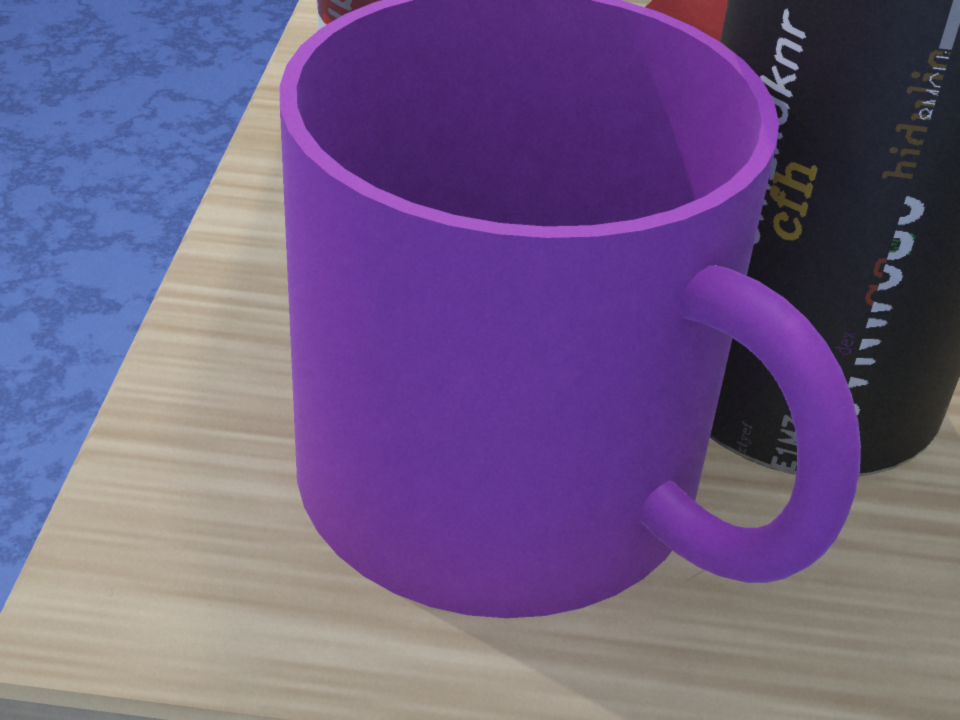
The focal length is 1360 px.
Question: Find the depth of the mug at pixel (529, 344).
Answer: 22 centimetres

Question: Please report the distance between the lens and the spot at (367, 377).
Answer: 24 centimetres

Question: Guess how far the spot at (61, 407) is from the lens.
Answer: 161 centimetres

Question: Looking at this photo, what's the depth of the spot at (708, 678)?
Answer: 26 centimetres

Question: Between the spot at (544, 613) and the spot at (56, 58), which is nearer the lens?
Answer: the spot at (544, 613)

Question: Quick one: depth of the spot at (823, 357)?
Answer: 21 centimetres

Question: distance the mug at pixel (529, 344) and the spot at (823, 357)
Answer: 5 centimetres

